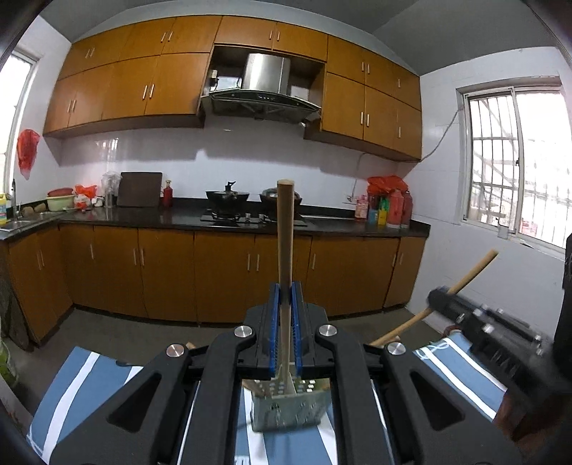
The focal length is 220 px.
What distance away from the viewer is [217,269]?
136.2 cm

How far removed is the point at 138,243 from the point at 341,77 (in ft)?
6.460

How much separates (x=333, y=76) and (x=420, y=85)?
3.715 feet

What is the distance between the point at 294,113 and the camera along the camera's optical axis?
1.566 meters

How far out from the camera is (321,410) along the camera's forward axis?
284mm

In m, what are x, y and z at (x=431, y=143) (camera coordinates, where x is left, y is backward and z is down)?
(-1.424, -1.676, -0.865)

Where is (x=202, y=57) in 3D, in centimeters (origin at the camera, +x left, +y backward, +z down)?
(61.8, -116.8, -129.8)

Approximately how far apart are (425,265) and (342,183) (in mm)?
1145

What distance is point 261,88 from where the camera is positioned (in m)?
1.410

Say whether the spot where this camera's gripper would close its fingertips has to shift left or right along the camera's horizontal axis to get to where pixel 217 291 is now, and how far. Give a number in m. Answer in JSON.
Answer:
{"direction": "left", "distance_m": 0.457}

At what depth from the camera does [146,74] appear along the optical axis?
108.5 cm

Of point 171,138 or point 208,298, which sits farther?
point 171,138

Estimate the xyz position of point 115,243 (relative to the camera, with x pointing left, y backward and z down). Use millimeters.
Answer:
(1118, -1134, 76)

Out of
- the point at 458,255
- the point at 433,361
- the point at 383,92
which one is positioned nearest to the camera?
the point at 433,361

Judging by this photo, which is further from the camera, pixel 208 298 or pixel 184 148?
pixel 184 148

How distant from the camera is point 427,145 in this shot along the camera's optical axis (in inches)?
68.56

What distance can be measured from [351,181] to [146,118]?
6.308 feet

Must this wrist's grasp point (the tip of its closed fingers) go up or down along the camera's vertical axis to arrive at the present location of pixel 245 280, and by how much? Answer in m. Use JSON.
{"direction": "down", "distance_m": 0.283}

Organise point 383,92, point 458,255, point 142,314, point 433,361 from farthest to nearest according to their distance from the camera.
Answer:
point 383,92 → point 458,255 → point 142,314 → point 433,361

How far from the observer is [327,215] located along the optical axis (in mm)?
2089

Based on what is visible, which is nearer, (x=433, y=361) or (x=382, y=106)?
(x=433, y=361)

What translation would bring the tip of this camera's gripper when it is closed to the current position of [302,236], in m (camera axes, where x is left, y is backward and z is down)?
(-0.114, -1.329, -0.006)

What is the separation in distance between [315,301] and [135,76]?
2256 mm

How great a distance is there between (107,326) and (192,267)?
2.901 ft

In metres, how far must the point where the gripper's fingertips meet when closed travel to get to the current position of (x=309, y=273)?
1.438

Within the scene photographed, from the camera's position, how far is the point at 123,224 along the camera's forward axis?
1.134 meters

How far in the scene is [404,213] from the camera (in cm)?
191.6
